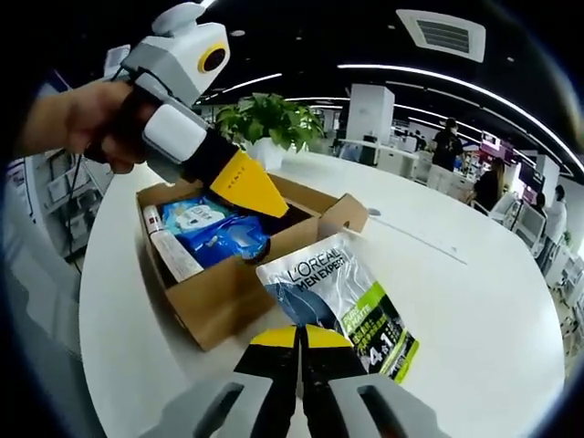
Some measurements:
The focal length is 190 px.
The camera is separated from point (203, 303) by 12 cm.
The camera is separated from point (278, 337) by 9 cm.
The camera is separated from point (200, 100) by 469 cm.
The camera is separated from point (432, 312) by 19 cm.
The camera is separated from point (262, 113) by 53 cm.
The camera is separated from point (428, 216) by 45 cm.
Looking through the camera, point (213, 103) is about 497 cm away.
